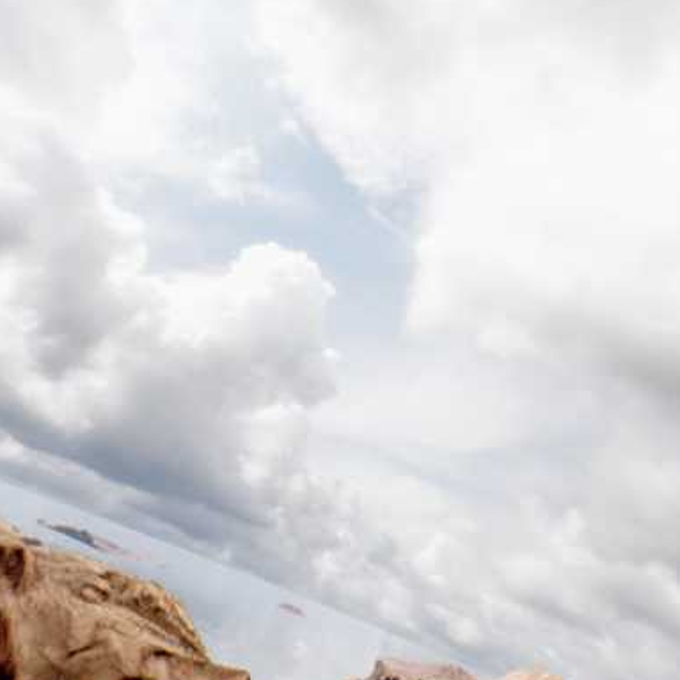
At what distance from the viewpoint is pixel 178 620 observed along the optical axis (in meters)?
14.9

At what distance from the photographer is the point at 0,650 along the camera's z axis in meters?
9.16

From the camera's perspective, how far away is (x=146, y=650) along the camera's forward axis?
1110 centimetres

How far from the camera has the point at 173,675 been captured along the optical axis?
10773 mm

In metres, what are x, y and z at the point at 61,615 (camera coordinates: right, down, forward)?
(-4.99, 4.82, 11.20)

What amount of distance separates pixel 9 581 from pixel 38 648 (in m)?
1.43

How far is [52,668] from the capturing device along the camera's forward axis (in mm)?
9823

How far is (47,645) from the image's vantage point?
10.3 metres

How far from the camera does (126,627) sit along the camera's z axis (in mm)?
11998

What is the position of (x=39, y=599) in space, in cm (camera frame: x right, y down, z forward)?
(-538, 454, 1119)

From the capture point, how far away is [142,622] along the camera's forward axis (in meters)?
14.0

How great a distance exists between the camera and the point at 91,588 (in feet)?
46.8

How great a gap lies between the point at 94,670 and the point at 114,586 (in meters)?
5.02

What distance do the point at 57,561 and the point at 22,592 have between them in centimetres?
454

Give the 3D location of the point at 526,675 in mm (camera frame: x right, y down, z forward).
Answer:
(21664, 37457, 69120)
